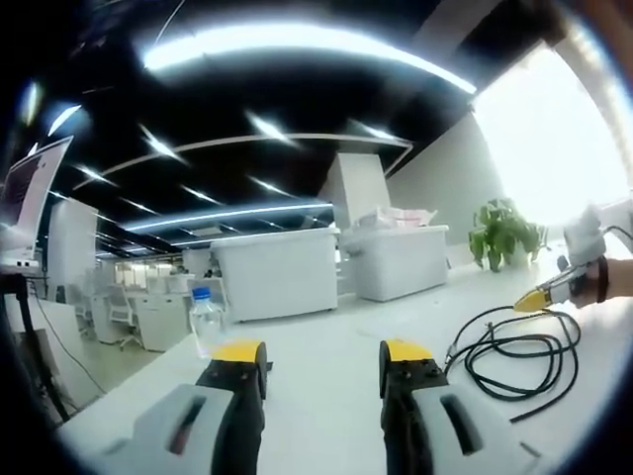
Q: what is distance of the white table at pixel (327, 332) to the camera
In m, please. Reply in plain English.
A: Seen from the camera, the white table at pixel (327, 332) lies at a depth of 0.46 metres.
Q: depth of the point at (463, 236)
In m, please. Reply in plain English.
A: The distance between the camera and the point at (463, 236) comes out to 2.47 metres.
Q: The point at (406, 117) or the point at (451, 320), which one's closer? Reply in plain English.
A: Out of the point at (451, 320) and the point at (406, 117), closest to the camera is the point at (451, 320).
